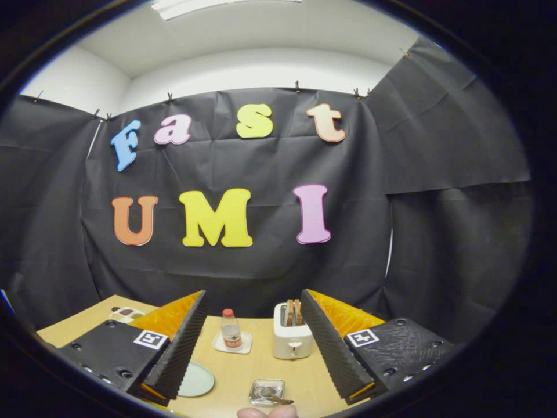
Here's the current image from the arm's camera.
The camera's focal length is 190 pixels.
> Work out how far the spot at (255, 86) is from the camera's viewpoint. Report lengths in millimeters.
About 850mm.
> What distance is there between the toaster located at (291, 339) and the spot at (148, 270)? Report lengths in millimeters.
About 787mm.
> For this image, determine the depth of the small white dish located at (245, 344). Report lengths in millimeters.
About 461mm.
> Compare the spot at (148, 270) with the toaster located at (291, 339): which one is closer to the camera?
The toaster located at (291, 339).
